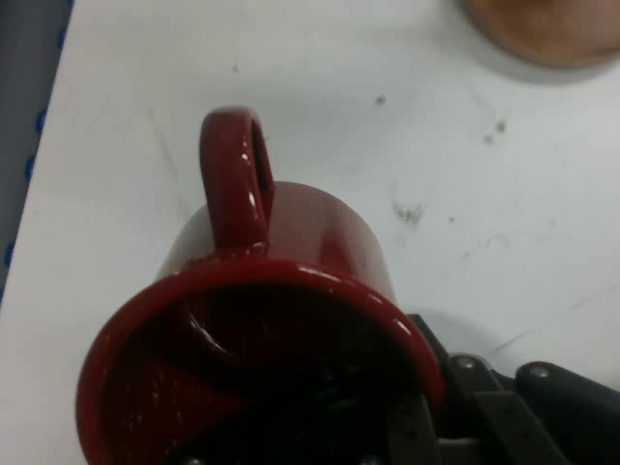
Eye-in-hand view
What's the distance from my viewpoint to point <476, 53>? Give it in mm. 407
How far away does point <544, 315> sit from the point where this was shot? Give it in mm. 380
What is the distance between the camera and point <255, 48>? Give it in mm. 420
How far is point <476, 53> from point <155, 163>? Give it in mm. 235
200 mm: is point <138, 233> farther than that from the camera? Yes
At what distance from the camera does point <155, 163> appear? Give it in mm. 411
